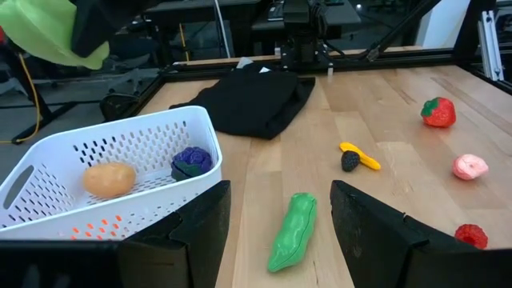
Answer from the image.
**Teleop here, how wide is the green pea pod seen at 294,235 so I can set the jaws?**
1.0 inches

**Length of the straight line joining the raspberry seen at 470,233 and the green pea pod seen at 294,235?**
6.1 inches

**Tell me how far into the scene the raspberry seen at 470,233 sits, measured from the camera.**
8.9 inches

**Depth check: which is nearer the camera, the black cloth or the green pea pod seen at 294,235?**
The green pea pod

